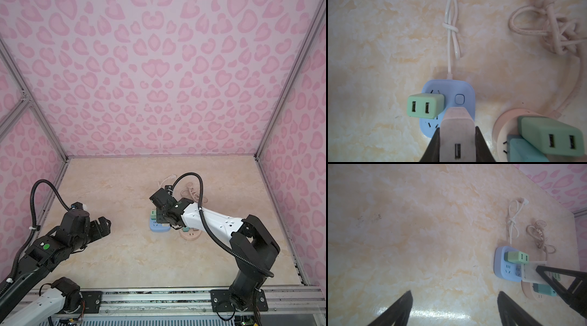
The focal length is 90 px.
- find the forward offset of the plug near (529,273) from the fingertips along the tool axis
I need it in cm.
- 12.5 cm
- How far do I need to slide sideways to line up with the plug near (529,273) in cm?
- 21.0 cm to the right
